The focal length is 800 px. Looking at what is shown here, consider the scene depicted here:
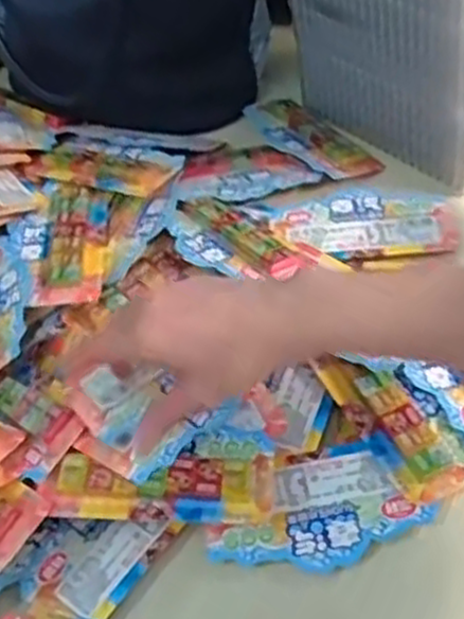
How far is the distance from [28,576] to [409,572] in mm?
236

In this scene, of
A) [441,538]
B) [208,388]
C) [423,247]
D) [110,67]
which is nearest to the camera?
[208,388]

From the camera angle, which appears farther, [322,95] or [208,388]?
[322,95]

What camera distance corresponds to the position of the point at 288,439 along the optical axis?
1.759ft

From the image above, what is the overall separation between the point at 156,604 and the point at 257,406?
0.462ft

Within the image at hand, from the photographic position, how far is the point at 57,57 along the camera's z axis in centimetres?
71.0

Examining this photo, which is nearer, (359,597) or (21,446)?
(359,597)

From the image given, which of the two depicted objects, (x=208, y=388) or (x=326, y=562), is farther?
(x=326, y=562)

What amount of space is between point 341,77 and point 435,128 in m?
0.103

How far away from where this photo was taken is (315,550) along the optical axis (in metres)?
0.487

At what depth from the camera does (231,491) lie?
486 mm

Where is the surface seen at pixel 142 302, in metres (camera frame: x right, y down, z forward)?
(-0.050, -0.003, 0.446)

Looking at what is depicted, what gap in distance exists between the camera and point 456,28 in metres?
0.568

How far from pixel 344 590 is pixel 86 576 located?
6.31 inches

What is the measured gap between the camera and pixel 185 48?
0.708 metres

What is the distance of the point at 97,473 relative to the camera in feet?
1.624

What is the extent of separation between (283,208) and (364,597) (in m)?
0.332

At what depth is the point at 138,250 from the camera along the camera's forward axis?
658mm

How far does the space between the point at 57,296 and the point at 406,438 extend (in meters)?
0.281

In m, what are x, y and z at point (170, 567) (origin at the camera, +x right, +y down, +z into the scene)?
(-0.039, 0.161, 0.493)

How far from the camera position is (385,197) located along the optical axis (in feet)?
2.230

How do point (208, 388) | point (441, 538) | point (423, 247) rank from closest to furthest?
point (208, 388) → point (441, 538) → point (423, 247)

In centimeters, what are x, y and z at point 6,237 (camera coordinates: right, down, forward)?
(-18.6, -5.9, 66.5)
